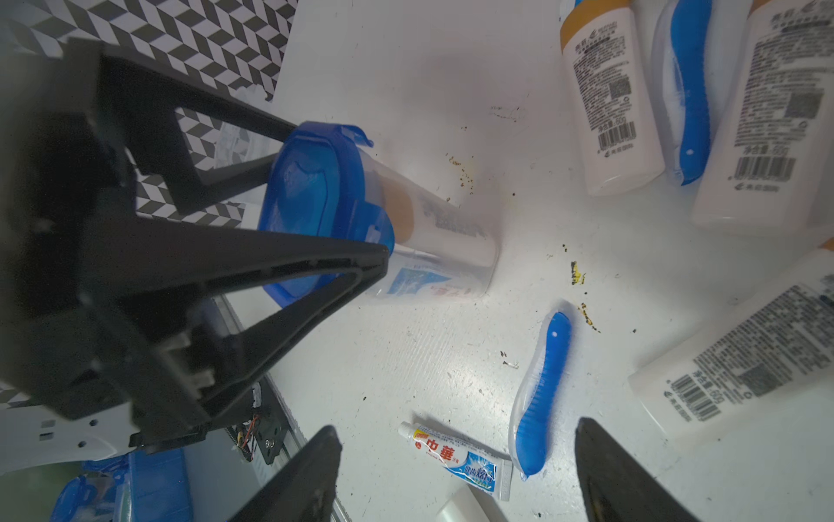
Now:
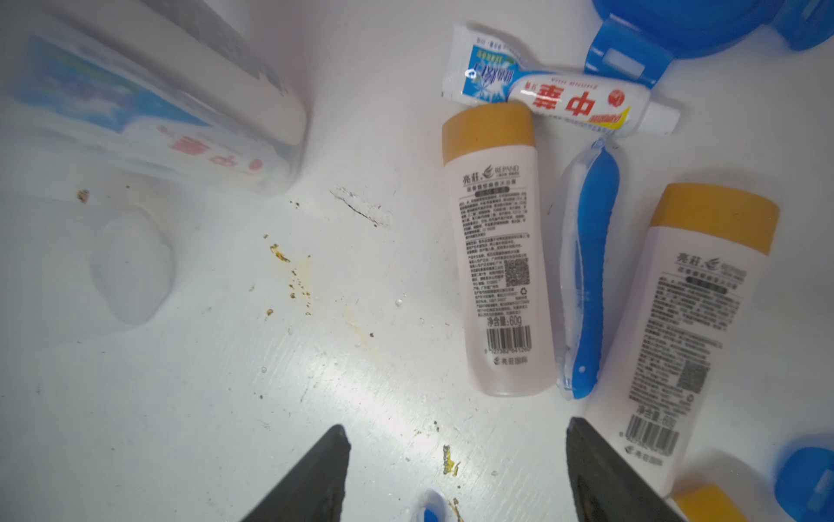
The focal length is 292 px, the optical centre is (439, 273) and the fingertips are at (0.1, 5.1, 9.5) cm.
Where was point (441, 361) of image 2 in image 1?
[566, 197]
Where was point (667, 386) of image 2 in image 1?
[773, 120]
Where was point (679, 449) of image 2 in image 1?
[800, 173]
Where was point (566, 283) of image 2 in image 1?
[668, 92]
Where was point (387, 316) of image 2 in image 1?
[525, 177]
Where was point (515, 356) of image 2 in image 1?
[622, 144]
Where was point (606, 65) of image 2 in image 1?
out of view
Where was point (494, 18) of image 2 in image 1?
out of view
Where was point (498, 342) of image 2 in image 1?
[608, 140]
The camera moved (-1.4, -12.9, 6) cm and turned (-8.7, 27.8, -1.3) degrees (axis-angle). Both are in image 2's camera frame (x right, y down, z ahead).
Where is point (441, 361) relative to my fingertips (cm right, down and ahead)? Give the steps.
In image 1: (566, 197)
Lens distortion: small
Without the rotation = (566, 197) rotated by (8.7, -27.8, 1.3) degrees = (421, 157)
Disparity in y = 157 - 361 = -204 px
Pixels from centre = 157 - 273 = -116 px
Depth = (focal length * move down - pixels from centre * move ahead) / disparity = (292 * (-12.9) - (-116) * 6) / (-204) = (-3766.8 - (-696)) / (-204) = -3070.8 / (-204) = 15.1 cm
Right of the camera: about 0.1 cm
Down from the camera: about 4.2 cm
Offset = (right, down, depth) - fingertips = (0.1, 4.2, 15.1) - (0.1, 5.1, 9.5) = (0.0, -0.9, 5.6) cm
If I closed now, would that point be between the fingertips? no
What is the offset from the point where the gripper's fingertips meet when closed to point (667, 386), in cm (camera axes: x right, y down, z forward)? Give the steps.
In image 1: (773, 120)
Lens distortion: small
Without the rotation = (773, 120) rotated by (8.7, -27.8, 1.3) degrees = (566, 123)
Disparity in y = 123 - 386 = -263 px
Pixels from centre = 123 - 273 = -150 px
Depth = (focal length * move down - pixels from centre * move ahead) / disparity = (292 * (-12.9) - (-150) * 6) / (-263) = (-3766.8 - (-900)) / (-263) = -2866.8 / (-263) = 10.9 cm
Right of the camera: about 8.5 cm
Down from the camera: about 3.9 cm
Offset = (right, down, depth) - fingertips = (8.5, 3.9, 10.9) - (0.1, 5.1, 9.5) = (8.4, -1.2, 1.4) cm
If I closed now, would that point be between the fingertips? no
